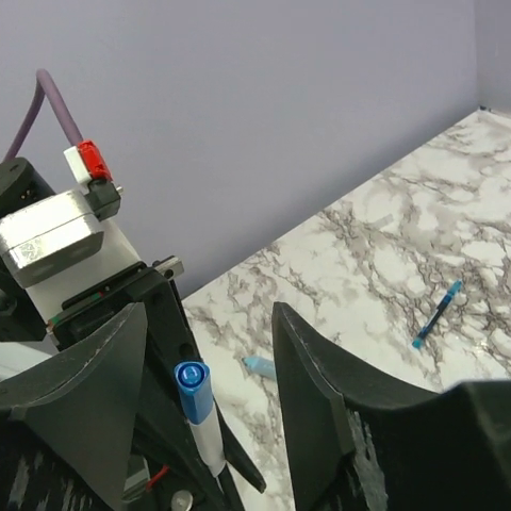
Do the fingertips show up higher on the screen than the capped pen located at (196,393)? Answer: yes
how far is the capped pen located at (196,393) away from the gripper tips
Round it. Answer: 1 in
